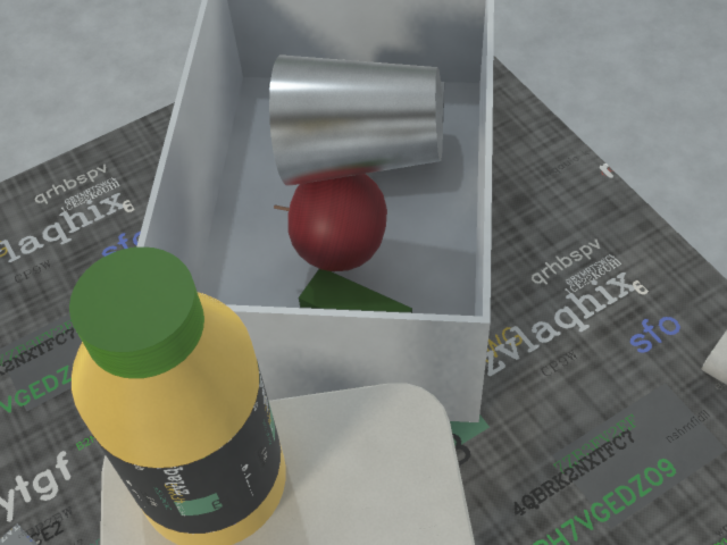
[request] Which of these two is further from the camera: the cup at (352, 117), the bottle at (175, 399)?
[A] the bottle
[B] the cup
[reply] [B]
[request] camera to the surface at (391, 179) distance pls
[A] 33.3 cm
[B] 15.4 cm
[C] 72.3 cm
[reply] [C]
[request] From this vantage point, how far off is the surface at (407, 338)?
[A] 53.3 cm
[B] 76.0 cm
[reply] [A]
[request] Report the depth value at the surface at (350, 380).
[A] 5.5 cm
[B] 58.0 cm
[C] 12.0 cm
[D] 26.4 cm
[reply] [B]
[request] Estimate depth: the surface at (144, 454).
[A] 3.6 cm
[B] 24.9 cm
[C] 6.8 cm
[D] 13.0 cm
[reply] [B]
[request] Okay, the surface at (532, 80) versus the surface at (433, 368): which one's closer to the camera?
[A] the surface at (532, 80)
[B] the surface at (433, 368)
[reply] [B]
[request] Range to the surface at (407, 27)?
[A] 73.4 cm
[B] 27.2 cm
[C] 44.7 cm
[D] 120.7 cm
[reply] [A]
